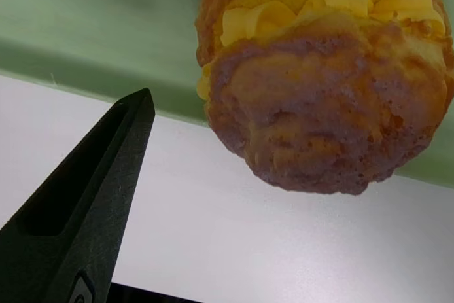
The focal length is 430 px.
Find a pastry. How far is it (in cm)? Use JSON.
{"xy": [323, 66], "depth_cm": 9.6}
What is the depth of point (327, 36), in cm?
9.4
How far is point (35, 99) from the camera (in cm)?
17.7
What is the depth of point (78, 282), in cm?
7.9
